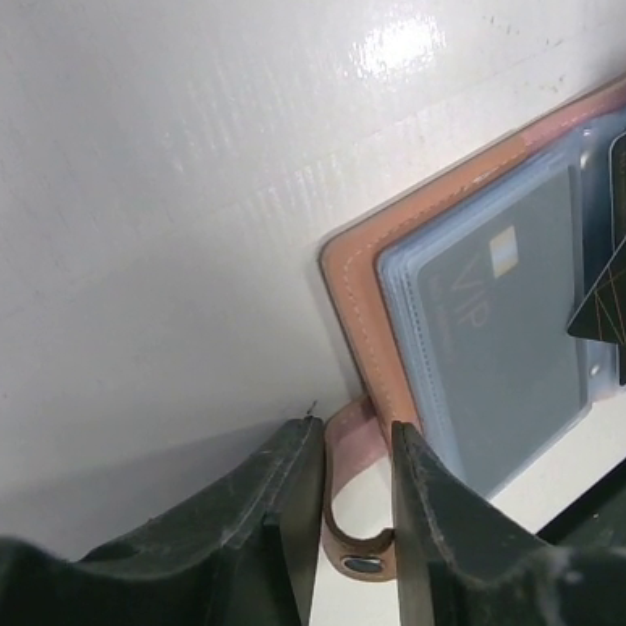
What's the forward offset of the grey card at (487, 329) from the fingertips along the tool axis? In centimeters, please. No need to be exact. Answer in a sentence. The approach-axis offset between the TCP and the grey card at (487, 329) is 3 centimeters.
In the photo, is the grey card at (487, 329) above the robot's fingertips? Yes.
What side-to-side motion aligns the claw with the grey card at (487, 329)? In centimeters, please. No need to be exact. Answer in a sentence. Measured sideways from the fingers, the position of the grey card at (487, 329) is 3 centimeters to the right.
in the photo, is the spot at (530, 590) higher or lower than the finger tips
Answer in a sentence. The spot at (530, 590) is lower in the photo.
